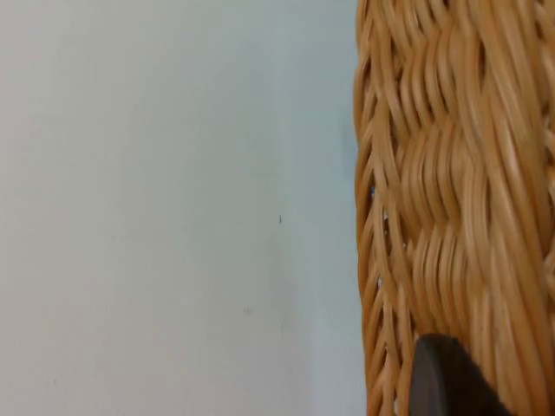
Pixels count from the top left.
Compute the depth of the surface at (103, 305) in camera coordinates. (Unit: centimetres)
31.7 cm
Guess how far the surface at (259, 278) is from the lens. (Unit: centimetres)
37.4 cm
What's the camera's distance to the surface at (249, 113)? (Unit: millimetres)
413 mm
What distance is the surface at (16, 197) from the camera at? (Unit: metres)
0.312 m
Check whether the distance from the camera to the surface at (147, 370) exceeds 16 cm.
yes
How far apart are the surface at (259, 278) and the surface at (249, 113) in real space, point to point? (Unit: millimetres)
130 mm
